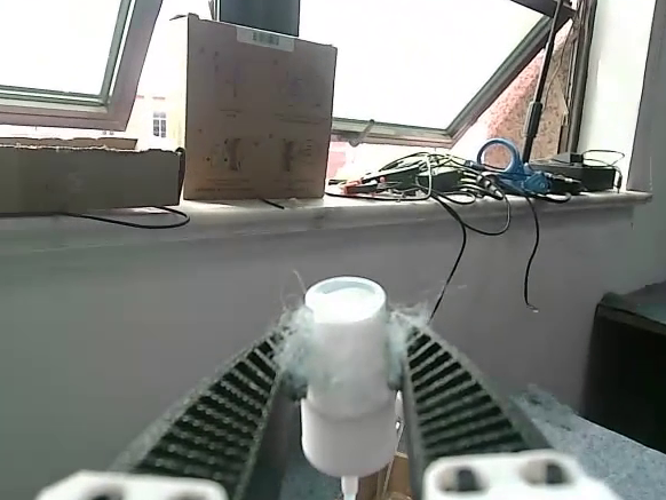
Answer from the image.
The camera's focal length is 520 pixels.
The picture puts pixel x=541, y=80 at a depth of 101.6 centimeters.
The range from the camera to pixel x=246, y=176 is 56.9 centimeters.
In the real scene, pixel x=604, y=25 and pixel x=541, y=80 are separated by 17.6 centimeters, point to point.
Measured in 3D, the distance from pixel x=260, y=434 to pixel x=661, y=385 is 128.5 centimeters.
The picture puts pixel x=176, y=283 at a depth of 51.4 centimeters.
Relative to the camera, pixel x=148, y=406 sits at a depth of 52.5 centimeters.
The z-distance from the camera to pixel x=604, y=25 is 102.8 centimeters.
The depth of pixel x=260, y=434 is 9.3 centimeters.
